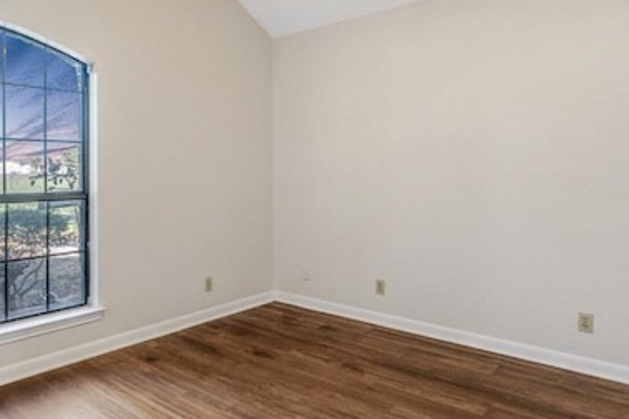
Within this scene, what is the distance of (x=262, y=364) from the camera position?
3325 millimetres

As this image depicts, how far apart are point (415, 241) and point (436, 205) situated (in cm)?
35

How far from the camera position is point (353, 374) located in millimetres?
3248

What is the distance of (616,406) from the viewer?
300cm

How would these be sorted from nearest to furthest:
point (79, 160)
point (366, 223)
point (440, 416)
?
1. point (440, 416)
2. point (79, 160)
3. point (366, 223)

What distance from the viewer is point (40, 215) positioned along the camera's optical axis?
3.09 meters

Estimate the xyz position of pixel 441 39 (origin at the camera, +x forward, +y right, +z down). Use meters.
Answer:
(3.84, 0.96, -1.33)

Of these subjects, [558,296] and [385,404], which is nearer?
[385,404]

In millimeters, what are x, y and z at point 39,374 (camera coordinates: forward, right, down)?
(2960, -1809, 1087)

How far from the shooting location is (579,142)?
3.39m

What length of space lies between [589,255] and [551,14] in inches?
63.5

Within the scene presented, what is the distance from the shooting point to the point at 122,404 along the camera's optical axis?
2.66m

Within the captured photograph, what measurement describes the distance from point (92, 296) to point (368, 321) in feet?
7.61

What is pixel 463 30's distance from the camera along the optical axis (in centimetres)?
375

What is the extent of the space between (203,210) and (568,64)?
288 cm

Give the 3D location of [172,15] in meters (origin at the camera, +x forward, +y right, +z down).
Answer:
(3.71, -1.16, -1.58)

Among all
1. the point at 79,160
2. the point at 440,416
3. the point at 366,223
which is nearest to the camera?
the point at 440,416

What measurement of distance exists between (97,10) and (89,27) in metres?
0.15

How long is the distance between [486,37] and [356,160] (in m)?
1.38

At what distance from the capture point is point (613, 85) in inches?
129

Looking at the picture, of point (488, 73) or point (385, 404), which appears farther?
point (488, 73)

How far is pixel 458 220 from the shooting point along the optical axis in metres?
3.87

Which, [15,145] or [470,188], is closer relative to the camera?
[15,145]
